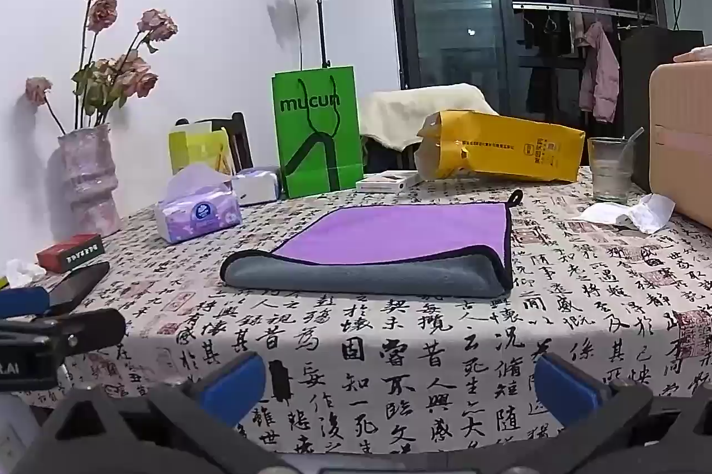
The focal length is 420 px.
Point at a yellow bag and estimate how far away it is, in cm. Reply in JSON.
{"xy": [457, 139], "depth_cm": 69.8}
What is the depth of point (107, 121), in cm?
81.2
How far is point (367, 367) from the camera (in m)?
0.310
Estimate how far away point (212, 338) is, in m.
0.321
